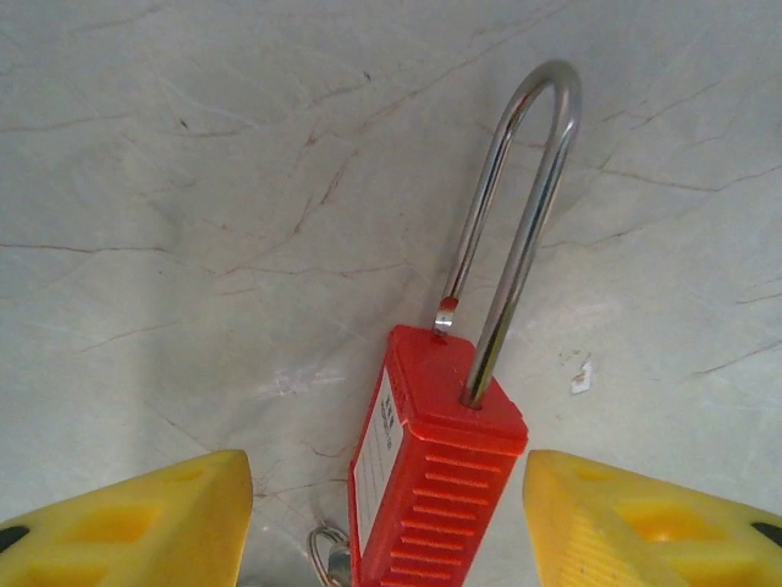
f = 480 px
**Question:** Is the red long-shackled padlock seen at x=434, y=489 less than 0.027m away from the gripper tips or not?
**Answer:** Yes

